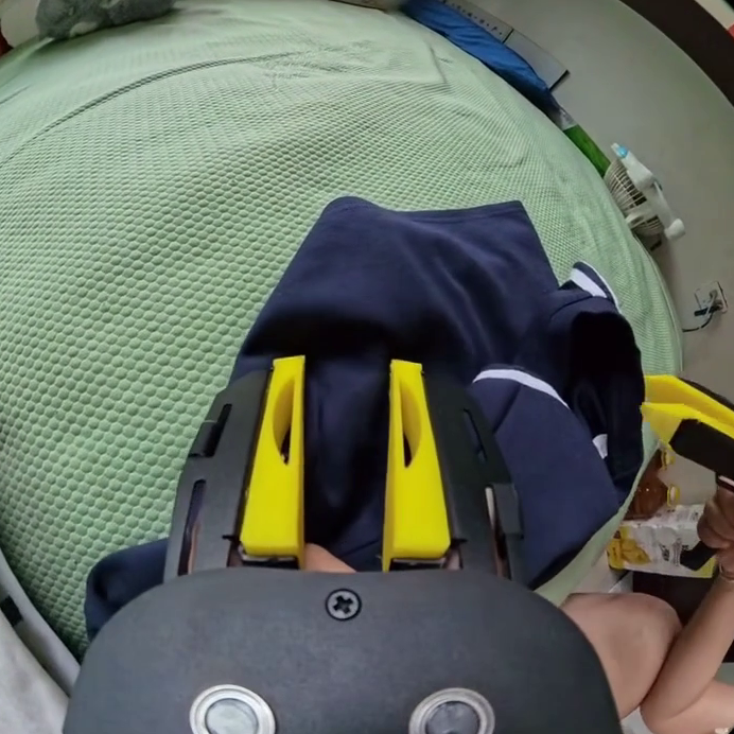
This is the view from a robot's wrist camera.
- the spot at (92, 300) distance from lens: 12.1cm.
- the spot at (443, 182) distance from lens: 24.9cm.
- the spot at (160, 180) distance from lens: 15.1cm.
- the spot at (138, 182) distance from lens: 14.5cm.
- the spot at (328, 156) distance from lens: 20.9cm.
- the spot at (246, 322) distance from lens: 15.4cm.
